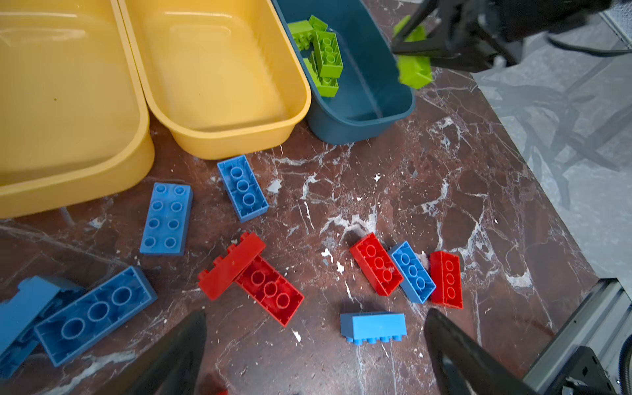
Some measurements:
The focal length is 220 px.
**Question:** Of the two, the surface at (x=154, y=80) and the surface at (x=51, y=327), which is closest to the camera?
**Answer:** surface at (x=51, y=327)

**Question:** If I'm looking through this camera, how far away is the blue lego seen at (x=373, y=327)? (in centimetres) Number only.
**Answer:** 22.8

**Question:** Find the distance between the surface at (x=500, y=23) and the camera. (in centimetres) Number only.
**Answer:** 17.7

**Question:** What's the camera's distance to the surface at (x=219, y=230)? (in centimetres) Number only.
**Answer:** 24.0

